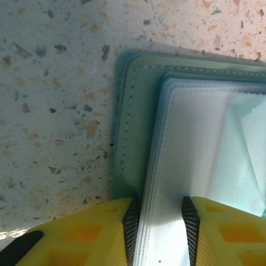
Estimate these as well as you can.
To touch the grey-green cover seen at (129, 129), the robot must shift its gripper 1.1 centimeters left, 3.5 centimeters up and 0.2 centimeters forward.
